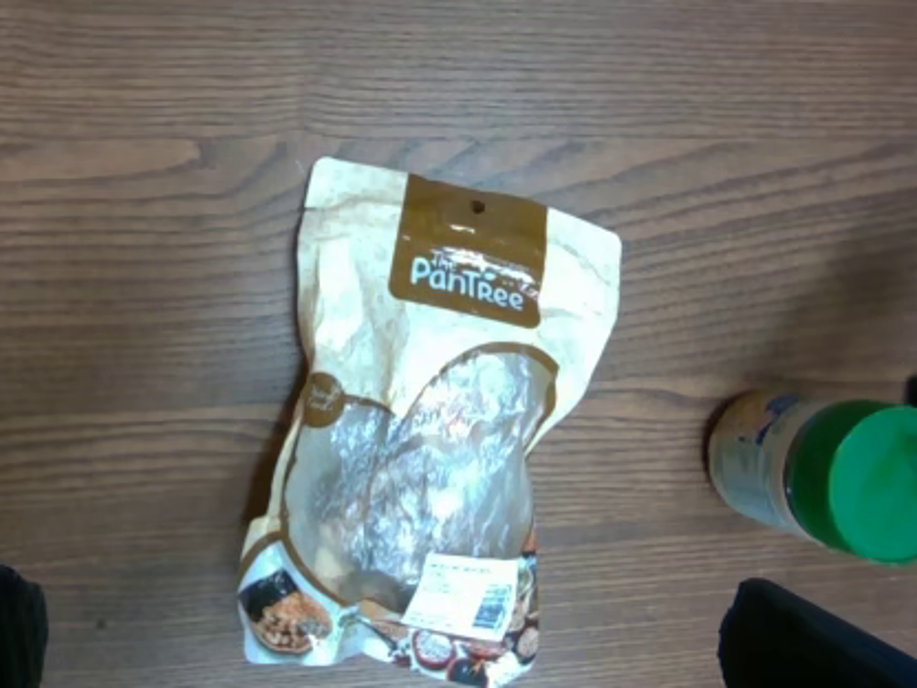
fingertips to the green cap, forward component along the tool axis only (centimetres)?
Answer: Roughly 16.7 centimeters.
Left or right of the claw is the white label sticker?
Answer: Right.
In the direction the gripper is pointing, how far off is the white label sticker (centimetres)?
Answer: Roughly 16.5 centimeters.
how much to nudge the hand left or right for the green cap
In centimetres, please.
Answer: Right 20.0 centimeters.
